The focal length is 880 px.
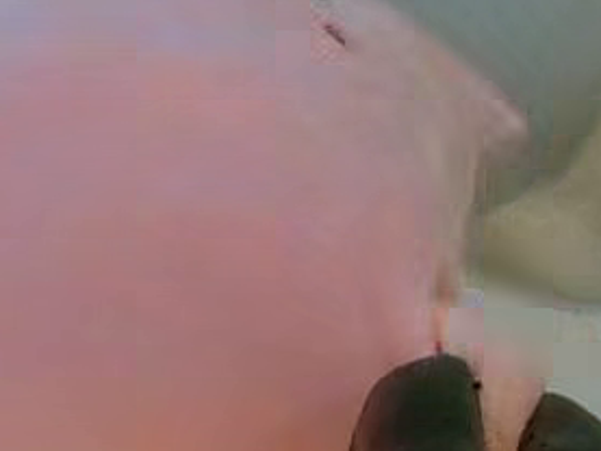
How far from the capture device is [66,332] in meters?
0.12

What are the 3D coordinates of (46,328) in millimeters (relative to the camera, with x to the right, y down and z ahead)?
(-32, 13, 116)

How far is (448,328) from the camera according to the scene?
105 mm

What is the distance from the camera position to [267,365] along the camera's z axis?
0.369ft

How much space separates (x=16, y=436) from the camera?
0.10m

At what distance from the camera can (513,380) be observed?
94 mm

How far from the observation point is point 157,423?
10.5 cm

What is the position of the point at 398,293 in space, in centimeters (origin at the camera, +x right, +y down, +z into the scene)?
(1.4, 1.0, 12.2)

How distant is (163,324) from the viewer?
4.64 inches

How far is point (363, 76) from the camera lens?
203 mm

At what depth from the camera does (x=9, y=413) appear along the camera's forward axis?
0.11 metres
